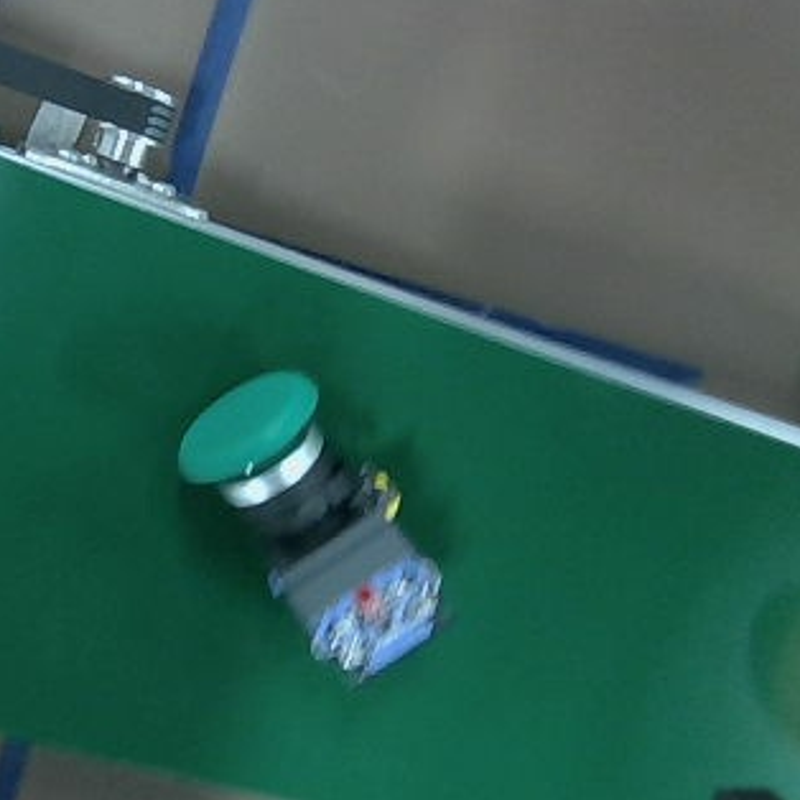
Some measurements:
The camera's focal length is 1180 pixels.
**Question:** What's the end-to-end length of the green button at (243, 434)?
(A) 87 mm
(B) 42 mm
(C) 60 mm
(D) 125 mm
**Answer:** B

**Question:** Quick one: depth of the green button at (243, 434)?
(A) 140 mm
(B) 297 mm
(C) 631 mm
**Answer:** B

